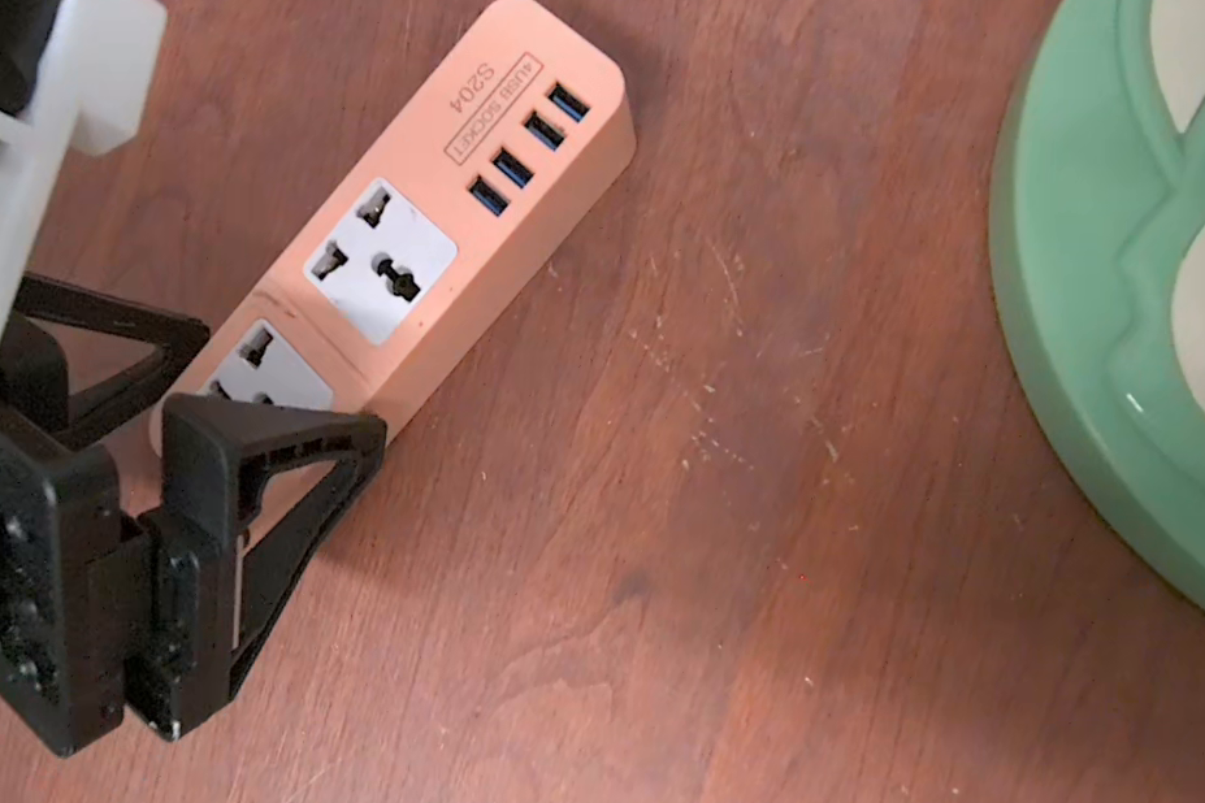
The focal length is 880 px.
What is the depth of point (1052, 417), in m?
0.21
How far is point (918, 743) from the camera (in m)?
0.22
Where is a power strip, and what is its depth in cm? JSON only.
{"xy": [510, 142], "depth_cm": 23.4}
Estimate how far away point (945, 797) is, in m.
0.21
